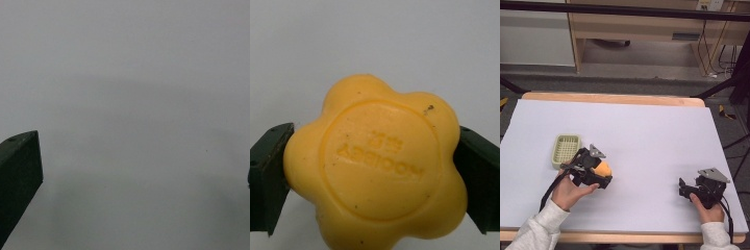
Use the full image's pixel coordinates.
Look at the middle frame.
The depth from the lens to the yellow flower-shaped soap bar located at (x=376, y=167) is 6.7 centimeters.
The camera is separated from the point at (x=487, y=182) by 7.5 centimeters.
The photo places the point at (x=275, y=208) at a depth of 7.2 centimeters.
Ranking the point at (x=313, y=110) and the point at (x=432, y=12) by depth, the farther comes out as the point at (x=432, y=12).
